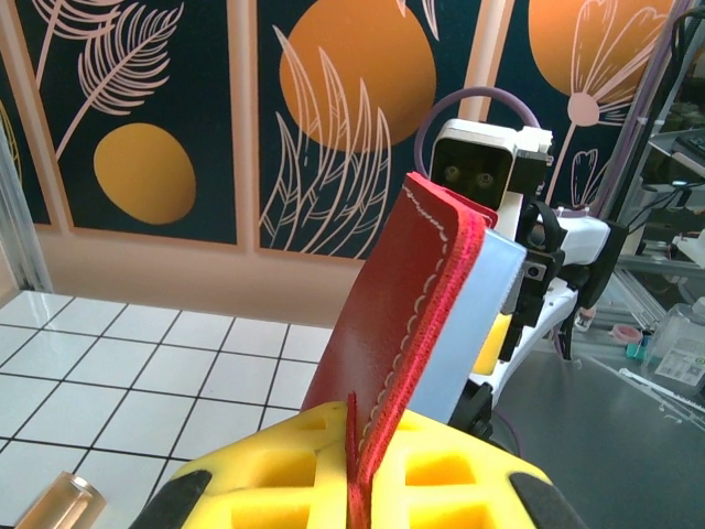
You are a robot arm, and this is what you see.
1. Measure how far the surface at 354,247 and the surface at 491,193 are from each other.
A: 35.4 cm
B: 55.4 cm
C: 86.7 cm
B
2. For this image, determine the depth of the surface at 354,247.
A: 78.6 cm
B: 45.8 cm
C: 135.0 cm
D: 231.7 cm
A
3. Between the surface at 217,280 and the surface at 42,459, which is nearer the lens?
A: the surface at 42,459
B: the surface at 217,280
A
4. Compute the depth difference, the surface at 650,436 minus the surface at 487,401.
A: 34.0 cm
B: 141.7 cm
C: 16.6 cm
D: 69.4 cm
C
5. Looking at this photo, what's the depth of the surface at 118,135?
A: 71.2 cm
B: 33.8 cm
A
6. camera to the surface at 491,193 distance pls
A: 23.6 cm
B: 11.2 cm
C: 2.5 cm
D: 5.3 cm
A
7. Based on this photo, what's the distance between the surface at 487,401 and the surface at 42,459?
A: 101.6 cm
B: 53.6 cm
B
